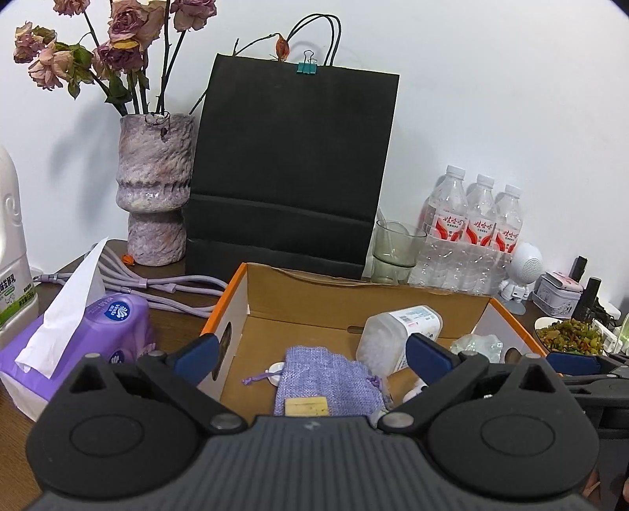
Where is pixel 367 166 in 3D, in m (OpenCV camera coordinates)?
(0.069, -0.123, 0.357)

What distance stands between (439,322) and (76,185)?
2.431ft

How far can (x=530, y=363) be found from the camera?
73 millimetres

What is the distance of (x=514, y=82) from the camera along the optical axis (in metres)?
0.379

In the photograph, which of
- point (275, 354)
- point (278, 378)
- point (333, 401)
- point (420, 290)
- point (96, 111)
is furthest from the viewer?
point (96, 111)

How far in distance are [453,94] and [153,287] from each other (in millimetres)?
570

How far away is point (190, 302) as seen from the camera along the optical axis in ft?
1.175

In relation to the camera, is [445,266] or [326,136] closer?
[326,136]

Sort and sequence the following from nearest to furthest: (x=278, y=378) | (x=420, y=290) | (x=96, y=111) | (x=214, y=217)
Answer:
(x=278, y=378)
(x=420, y=290)
(x=214, y=217)
(x=96, y=111)

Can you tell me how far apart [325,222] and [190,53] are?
39.8 centimetres

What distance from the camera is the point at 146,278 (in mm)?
393

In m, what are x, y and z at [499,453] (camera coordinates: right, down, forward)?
(0.038, 0.039, 0.041)

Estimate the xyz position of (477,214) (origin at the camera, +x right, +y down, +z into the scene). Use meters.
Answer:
(0.280, -0.085, 0.442)

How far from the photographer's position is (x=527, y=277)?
1.496 feet

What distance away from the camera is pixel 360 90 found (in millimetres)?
326

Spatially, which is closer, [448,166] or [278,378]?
[278,378]

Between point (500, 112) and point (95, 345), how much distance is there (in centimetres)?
65.3

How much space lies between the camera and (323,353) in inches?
10.63

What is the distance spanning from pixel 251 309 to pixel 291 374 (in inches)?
5.04

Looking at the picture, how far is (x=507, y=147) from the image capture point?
17.05 inches

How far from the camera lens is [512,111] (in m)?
0.404

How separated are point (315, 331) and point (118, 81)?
0.459 meters

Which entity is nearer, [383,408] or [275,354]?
[383,408]
